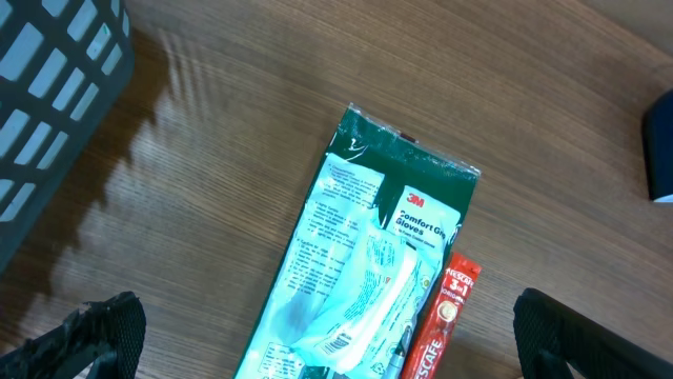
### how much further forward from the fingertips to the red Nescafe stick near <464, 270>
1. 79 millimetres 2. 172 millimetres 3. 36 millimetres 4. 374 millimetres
2

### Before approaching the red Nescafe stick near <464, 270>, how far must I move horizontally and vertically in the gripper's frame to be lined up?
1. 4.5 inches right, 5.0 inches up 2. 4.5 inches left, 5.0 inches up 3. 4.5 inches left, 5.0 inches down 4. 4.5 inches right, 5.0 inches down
4

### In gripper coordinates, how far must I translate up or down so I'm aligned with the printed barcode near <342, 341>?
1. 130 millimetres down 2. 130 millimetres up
1

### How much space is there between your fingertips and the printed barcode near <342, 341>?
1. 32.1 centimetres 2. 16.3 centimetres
2

